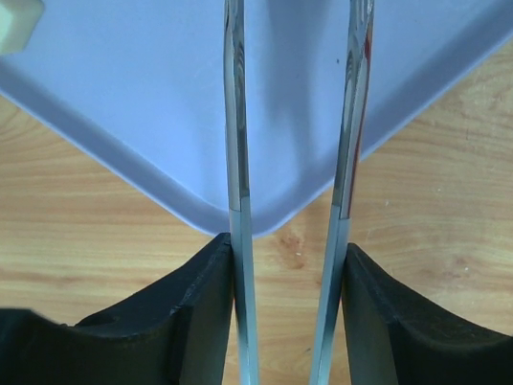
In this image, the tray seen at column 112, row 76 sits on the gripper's left.
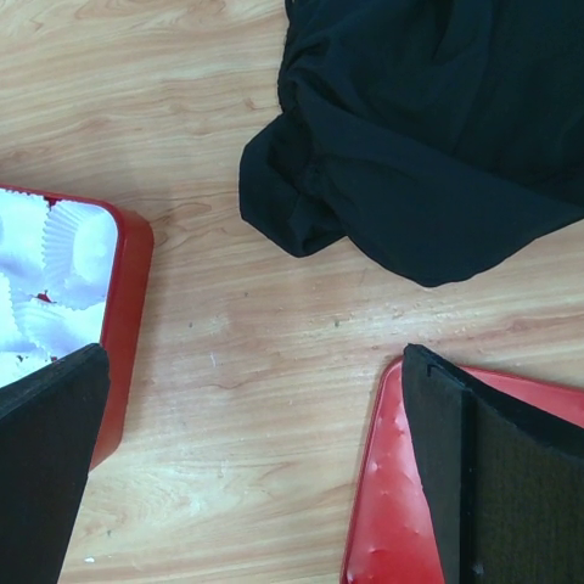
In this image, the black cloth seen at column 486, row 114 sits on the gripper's right.
